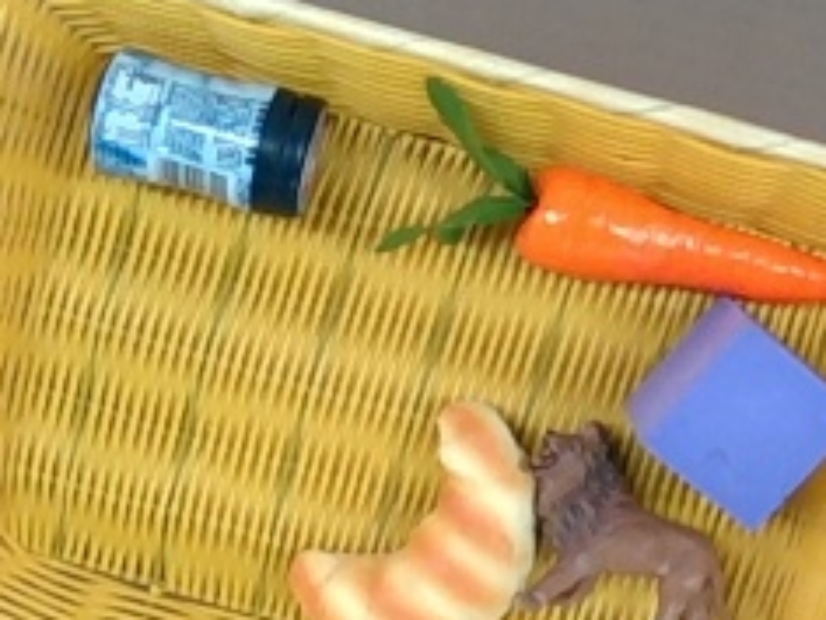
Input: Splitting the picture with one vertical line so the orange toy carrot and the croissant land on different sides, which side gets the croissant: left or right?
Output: Left.
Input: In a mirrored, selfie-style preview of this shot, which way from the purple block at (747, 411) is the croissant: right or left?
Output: Right.
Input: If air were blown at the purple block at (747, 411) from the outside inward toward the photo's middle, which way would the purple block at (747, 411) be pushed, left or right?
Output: Left.
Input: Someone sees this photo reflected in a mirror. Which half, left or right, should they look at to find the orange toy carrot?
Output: Left.
